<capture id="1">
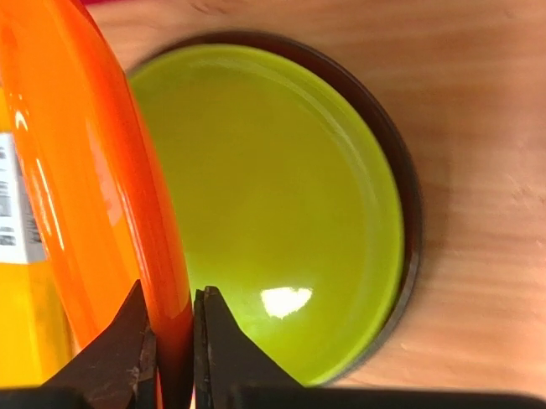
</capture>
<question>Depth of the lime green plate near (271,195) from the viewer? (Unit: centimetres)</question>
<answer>22.1 centimeters</answer>
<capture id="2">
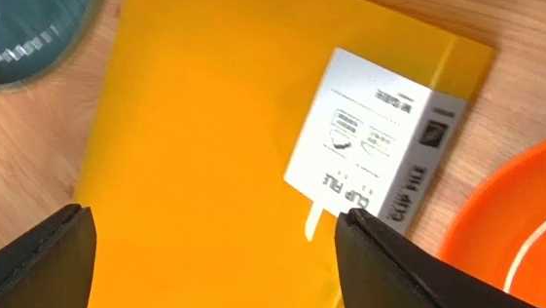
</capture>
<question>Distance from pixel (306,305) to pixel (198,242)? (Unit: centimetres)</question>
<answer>8.1 centimeters</answer>
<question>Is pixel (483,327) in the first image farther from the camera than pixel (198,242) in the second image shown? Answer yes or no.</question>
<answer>no</answer>
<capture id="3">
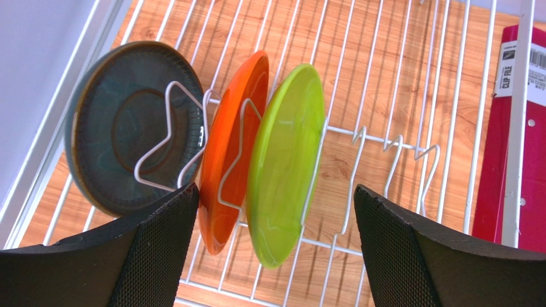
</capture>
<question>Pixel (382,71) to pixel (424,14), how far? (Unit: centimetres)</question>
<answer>9.6 centimeters</answer>
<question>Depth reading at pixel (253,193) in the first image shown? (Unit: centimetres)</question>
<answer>22.4 centimeters</answer>
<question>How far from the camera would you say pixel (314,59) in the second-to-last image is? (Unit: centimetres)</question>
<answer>30.8 centimeters</answer>
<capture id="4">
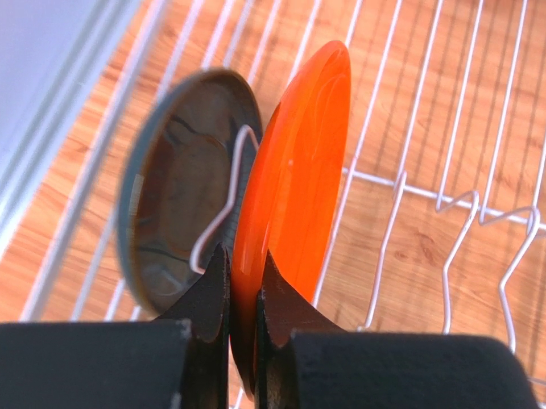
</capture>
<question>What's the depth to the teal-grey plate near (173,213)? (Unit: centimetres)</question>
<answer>17.8 centimeters</answer>
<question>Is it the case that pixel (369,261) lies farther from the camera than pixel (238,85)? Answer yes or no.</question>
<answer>yes</answer>
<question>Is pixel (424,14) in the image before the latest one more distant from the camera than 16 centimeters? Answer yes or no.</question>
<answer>yes</answer>
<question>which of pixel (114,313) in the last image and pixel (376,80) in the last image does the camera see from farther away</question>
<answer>pixel (376,80) in the last image</answer>
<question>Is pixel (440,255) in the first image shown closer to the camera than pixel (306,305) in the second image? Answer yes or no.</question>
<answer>yes</answer>
